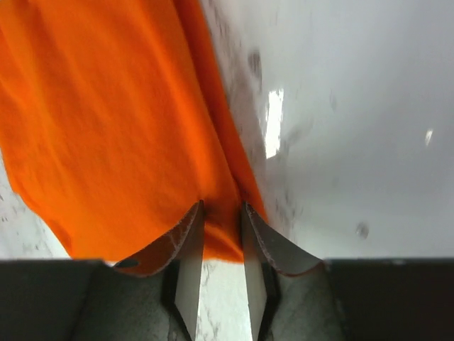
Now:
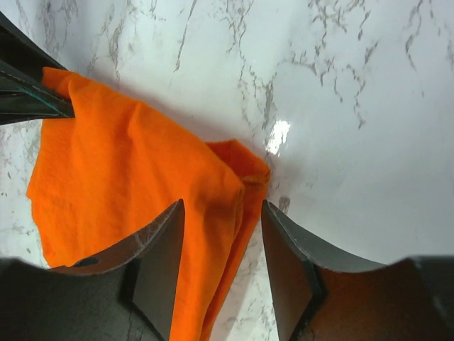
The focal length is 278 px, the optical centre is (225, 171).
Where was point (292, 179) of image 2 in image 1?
[253, 26]
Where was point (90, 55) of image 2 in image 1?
hidden
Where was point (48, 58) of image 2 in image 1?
out of view
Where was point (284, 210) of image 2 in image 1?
[258, 70]
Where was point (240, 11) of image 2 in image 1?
out of view
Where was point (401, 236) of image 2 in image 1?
[402, 17]
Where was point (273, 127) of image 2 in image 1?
out of view
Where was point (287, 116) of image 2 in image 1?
out of view
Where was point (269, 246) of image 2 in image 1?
on the gripper
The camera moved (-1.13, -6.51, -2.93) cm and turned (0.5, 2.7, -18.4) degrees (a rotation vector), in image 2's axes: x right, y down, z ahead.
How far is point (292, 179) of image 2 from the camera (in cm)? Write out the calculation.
Same point in image 1: (253, 26)
Lens distortion: small
Without the rotation = (253, 26) rotated by (-0.5, -2.7, 18.4) degrees = (283, 44)
Shift in y = 44 - 179 = -135 px
Pixels from centre = 44 - 171 = -127 px
Depth = (focal length * move down - pixels from centre * move ahead) / shift = (278 * (-6.51) - (-127) * (-2.93)) / (-135) = (-1809.78 - 372.11) / (-135) = -2181.89 / (-135) = 16.2 cm
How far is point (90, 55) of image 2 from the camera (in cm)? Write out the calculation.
Same point in image 1: hidden, so can't triangulate
Depth by eye: about 24.6 cm
